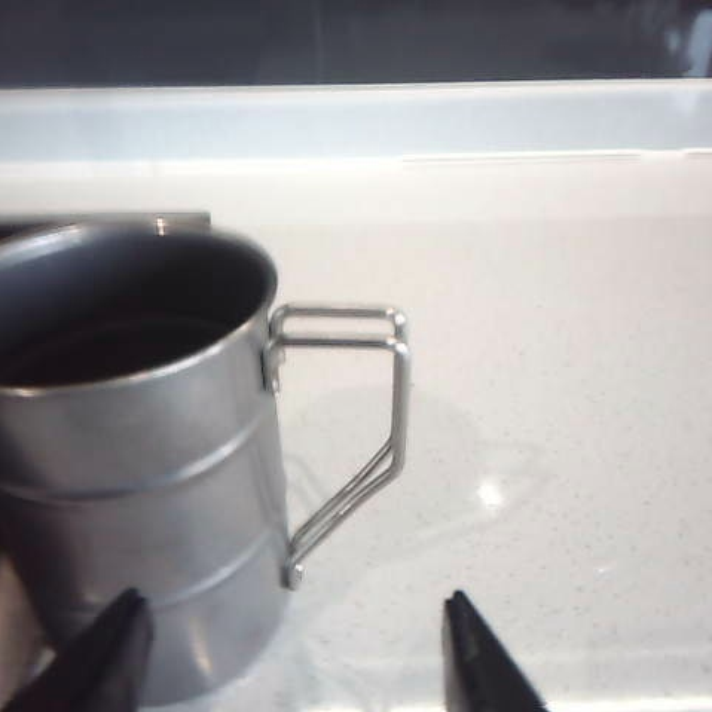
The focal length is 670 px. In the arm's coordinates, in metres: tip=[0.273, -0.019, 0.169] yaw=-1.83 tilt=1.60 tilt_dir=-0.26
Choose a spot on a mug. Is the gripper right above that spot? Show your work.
Mug: pixel (103, 356)
Where the gripper would land: below the picture
Offset right in the picture ~ -0.067 m
Offset up in the picture ~ 0.101 m
Picture right, in the arm's axes = (cos(yaw), sin(yaw)) = (cos(-1.83), sin(-1.83)) = (-0.256, -0.967)
Picture up, in the arm's axes = (-sin(yaw), cos(yaw)) = (0.967, -0.256)
Move = offset right * picture right + offset up * picture up = -0.067 * (-0.256, -0.967) + 0.101 * (0.967, -0.256) = (0.115, 0.039) m
Goal = tip + move = (0.273, -0.019) + (0.115, 0.039) = (0.388, 0.020) m
Distance to move = sqrt(0.115**2 + 0.039**2) = 0.121 m
Lined up (within 0.02 m)? 0.121 >= 0.02, so no
